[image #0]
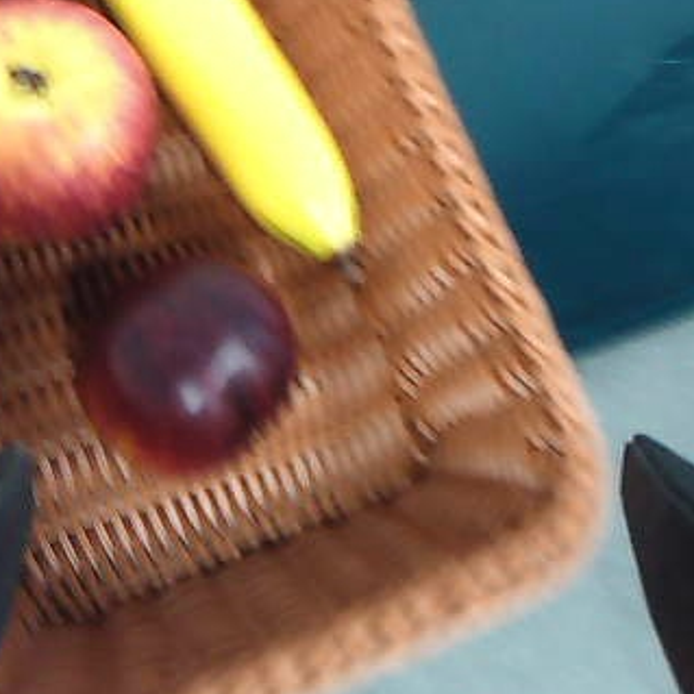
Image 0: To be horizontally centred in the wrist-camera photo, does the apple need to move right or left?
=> right
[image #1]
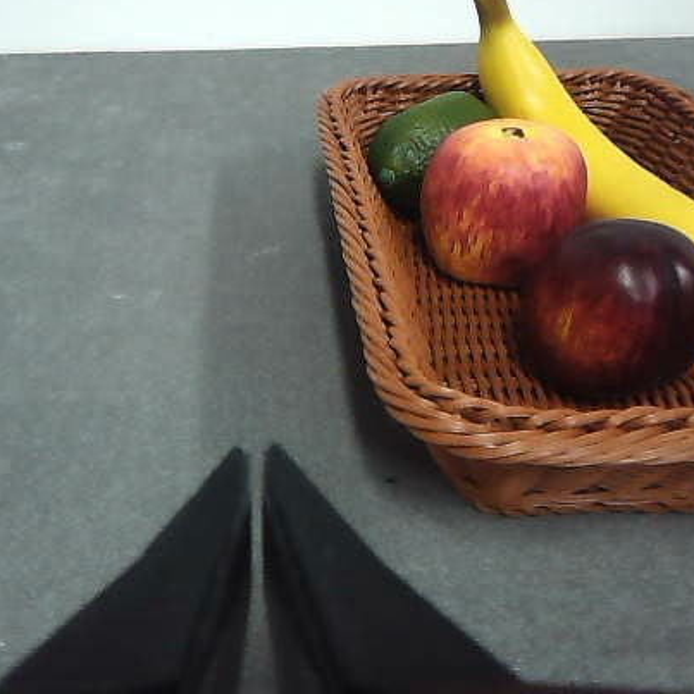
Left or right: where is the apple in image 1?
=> right
